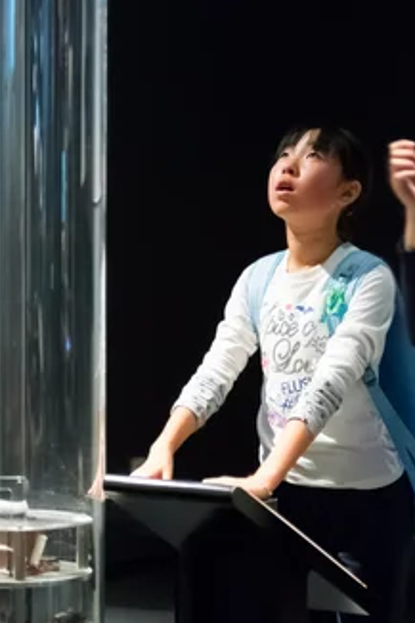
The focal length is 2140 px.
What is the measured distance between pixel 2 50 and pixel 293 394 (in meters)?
1.27

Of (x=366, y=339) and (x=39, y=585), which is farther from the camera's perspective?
(x=366, y=339)

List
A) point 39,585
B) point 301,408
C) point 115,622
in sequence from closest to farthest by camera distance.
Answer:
1. point 39,585
2. point 301,408
3. point 115,622

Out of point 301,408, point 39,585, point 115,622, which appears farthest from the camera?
point 115,622

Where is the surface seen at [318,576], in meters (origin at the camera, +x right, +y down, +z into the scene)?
(0.14, 0.32, 2.62)

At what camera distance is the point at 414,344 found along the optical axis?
131 inches

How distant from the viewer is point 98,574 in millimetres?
2431

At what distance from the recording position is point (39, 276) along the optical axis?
238 cm

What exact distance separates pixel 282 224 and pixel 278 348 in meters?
3.07

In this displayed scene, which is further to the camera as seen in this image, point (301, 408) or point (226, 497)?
point (301, 408)

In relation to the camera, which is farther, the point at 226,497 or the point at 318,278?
the point at 318,278

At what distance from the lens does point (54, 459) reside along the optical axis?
2.39m

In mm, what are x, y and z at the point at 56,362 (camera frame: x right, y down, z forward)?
(-168, 56, 2390)

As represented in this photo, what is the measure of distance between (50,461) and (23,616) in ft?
0.57

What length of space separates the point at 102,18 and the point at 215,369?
1.21m

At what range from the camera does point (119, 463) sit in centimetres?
638

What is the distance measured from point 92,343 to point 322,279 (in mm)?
1144

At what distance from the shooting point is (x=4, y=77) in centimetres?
235

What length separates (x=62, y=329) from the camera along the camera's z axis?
94.2 inches

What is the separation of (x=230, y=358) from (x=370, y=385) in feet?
0.79

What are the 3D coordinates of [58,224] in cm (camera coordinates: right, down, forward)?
(-17, -10, 238)

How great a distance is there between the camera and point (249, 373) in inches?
260

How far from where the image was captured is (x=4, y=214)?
2.36 m
